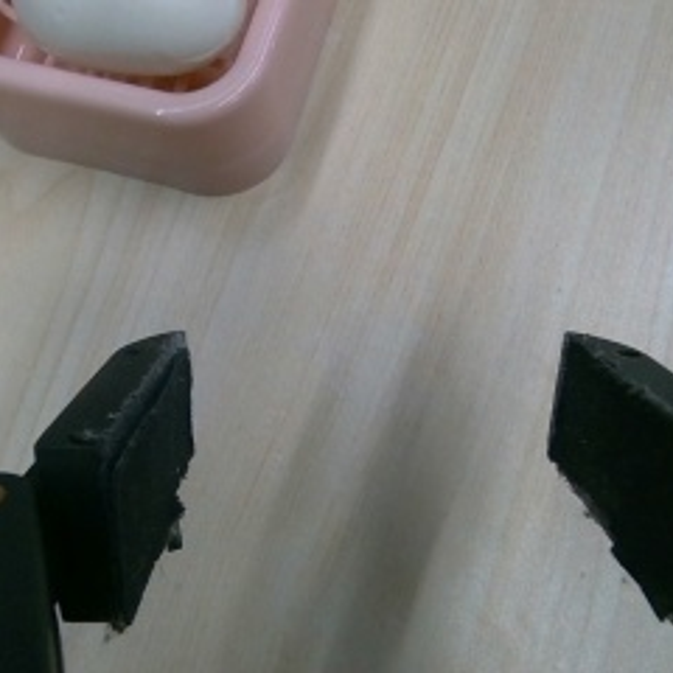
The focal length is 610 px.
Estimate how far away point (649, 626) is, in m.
0.13
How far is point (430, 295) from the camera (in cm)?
15.1
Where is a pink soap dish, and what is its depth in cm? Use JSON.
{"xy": [194, 133], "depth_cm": 13.4}
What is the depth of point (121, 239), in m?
0.16
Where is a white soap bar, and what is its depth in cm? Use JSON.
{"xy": [116, 35], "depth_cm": 12.7}
